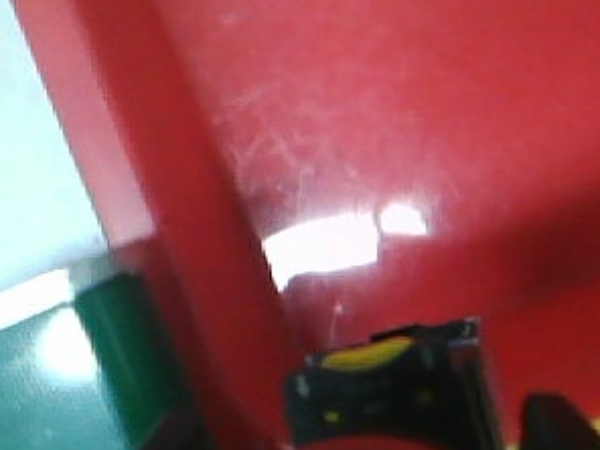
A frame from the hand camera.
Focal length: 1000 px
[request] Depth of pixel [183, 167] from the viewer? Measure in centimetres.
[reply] About 23.5 centimetres.
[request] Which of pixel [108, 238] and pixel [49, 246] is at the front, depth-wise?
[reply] Pixel [108, 238].
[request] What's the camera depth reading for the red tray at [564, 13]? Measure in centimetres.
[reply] About 23.2 centimetres.
